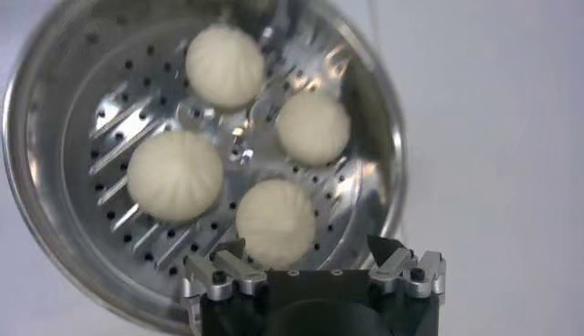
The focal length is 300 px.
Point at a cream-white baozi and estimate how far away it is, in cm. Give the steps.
Position in the image: (175, 168)
Edge pixels: (128, 177), (223, 177)
Span in the image = 223 - 128 = 95 px
Real span ≈ 7.2 cm
Distance = focal length × real span / span in the image = 300 × 7.2 / 95 = 22.7 cm
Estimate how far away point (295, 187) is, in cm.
25.8
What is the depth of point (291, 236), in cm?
24.3
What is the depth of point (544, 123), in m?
0.374
